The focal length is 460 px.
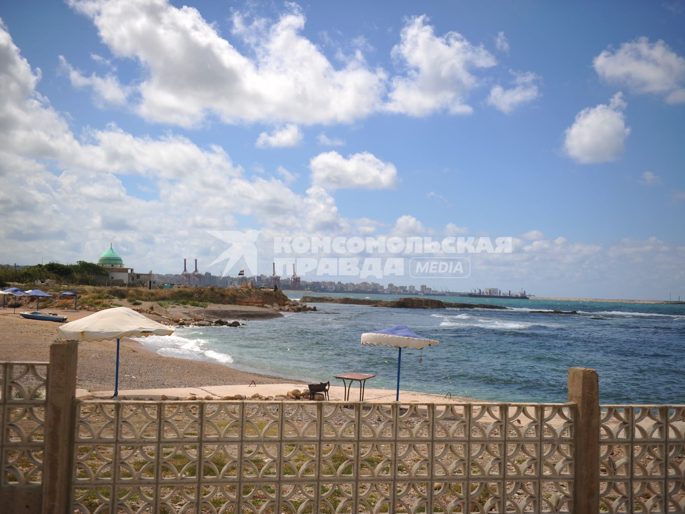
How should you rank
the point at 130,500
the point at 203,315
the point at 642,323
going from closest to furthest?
the point at 130,500 < the point at 203,315 < the point at 642,323

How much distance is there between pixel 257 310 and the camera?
63.1 m

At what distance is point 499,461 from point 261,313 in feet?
190

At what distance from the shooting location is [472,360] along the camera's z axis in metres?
27.0

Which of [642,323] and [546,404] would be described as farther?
[642,323]

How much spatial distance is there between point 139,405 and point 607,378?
80.7ft

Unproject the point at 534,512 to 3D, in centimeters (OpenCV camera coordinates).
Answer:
(177, 236, 421)

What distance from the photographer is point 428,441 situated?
418 centimetres

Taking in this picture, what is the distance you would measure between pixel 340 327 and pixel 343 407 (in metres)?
45.4

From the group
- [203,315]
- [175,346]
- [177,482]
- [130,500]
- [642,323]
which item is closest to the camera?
[177,482]

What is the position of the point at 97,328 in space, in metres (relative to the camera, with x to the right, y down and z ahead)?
(-5.28, 1.55, 10.15)

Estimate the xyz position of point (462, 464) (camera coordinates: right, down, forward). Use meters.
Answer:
(1.10, 1.91, 4.22)

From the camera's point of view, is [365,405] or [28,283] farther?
[28,283]

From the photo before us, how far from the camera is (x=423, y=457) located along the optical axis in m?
4.26

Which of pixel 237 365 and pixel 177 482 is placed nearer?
pixel 177 482

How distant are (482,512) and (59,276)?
70.7m

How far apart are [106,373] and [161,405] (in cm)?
1311

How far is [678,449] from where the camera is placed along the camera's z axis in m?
4.27

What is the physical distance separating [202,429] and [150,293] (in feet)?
195

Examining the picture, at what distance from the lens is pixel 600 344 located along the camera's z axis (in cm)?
3758

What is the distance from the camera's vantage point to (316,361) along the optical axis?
82.8 feet

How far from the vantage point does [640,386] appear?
2103 centimetres

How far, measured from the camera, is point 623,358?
98.7ft
